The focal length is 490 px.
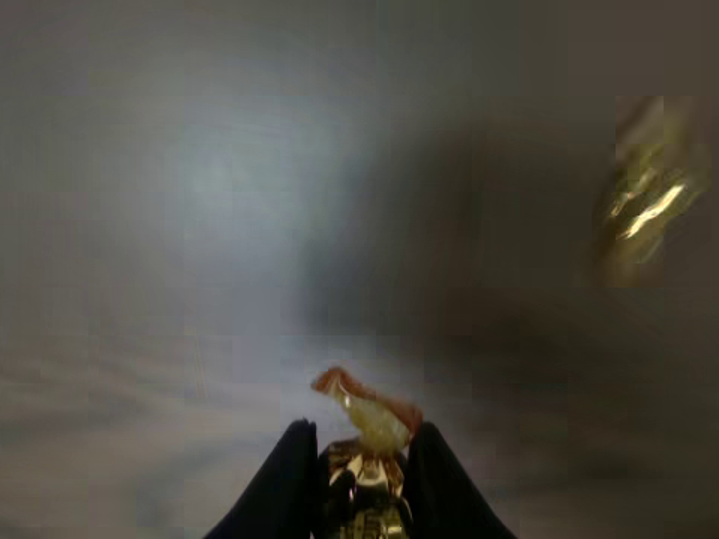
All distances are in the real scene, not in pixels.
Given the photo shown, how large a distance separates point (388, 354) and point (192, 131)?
10.9cm

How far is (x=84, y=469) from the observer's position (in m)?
0.203

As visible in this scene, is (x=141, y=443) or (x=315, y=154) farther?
(x=141, y=443)

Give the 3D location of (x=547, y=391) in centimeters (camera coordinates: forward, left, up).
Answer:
(18.6, -7.3, -4.7)

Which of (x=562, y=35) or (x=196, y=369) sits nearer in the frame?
(x=562, y=35)

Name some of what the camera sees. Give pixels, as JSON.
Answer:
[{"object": "gold-wrapped candy", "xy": [373, 419]}]

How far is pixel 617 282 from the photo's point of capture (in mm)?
178

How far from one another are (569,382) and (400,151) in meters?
0.108

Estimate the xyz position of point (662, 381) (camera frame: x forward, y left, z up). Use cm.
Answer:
(18.3, -11.6, -4.3)

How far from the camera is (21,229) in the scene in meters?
0.189

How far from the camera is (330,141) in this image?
176 millimetres

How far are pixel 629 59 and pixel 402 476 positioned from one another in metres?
0.162

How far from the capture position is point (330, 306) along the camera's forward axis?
186mm

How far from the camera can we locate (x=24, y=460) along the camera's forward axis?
0.204 m

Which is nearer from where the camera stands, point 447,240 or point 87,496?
point 447,240

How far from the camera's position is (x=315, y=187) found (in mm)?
179

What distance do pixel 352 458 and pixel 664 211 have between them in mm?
155

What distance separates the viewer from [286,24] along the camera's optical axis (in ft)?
0.560
